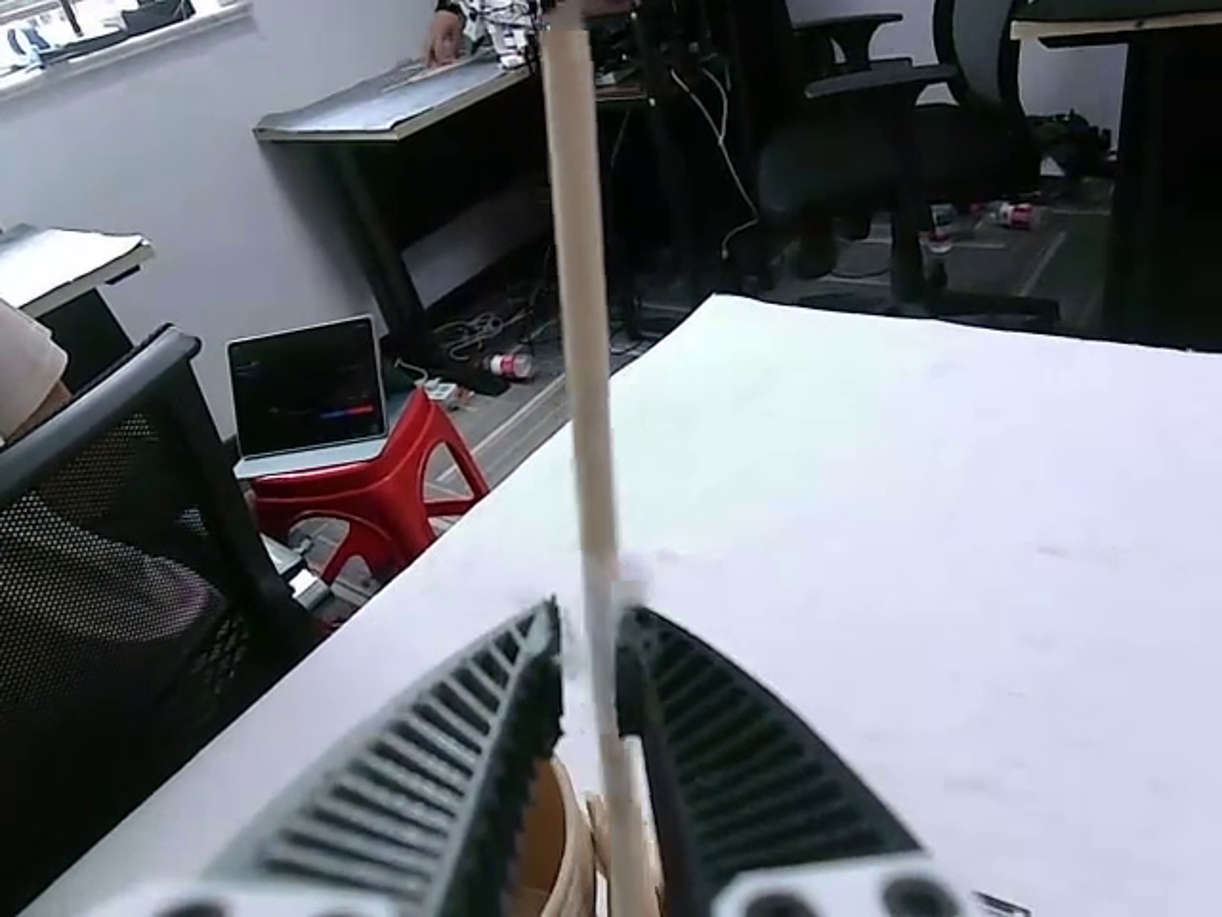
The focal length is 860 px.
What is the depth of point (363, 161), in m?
2.155
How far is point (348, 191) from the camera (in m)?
2.156
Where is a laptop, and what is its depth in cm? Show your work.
Location: (308, 383)
Opposite edges: (235, 409), (382, 386)
Size in pixels = √((382 − 235)² + (409 − 386)²) = 149 px
Actual size ≈ 24.4 cm
Depth = focal length × actual size ÷ size in pixels = 860 × 24.4 ÷ 149 = 140.8 cm
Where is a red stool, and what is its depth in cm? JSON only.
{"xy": [375, 495], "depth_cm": 129.4}
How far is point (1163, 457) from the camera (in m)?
0.483
